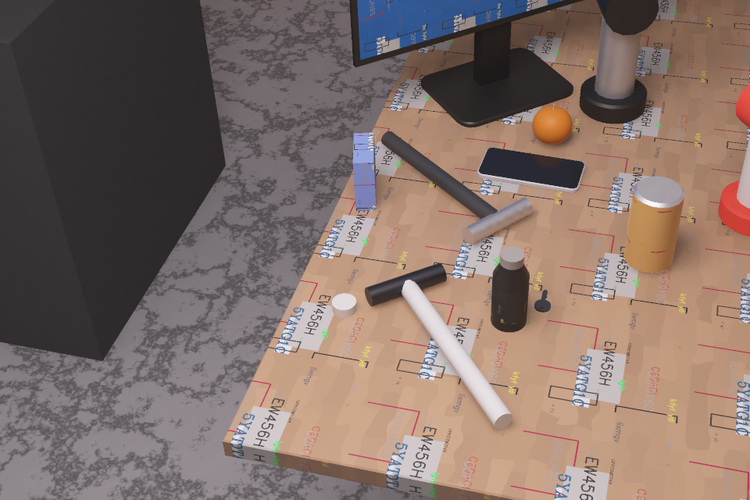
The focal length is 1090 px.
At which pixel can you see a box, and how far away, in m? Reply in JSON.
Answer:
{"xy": [364, 171], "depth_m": 1.570}

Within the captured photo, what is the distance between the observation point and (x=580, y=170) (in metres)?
1.658

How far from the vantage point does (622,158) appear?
169.0 cm

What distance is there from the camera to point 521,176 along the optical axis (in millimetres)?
1654

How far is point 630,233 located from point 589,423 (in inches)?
11.83

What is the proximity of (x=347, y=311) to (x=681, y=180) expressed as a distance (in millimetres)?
568

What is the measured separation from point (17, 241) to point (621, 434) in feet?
5.314

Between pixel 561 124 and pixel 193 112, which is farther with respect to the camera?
pixel 193 112

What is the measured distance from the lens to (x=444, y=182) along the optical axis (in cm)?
162.7

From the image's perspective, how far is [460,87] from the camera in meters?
1.843

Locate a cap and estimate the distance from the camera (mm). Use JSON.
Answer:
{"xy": [344, 305], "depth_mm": 1444}

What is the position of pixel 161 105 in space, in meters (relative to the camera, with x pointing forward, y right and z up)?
(2.766, -0.541, 0.365)

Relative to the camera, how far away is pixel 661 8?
2043mm

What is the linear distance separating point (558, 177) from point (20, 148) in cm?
118.6

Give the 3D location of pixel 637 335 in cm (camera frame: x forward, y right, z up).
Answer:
(140.2, 33.7, -11.0)

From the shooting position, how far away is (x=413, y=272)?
1.473m

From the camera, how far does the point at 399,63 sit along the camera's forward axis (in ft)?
12.001

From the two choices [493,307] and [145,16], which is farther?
[145,16]

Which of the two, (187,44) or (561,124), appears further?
(187,44)
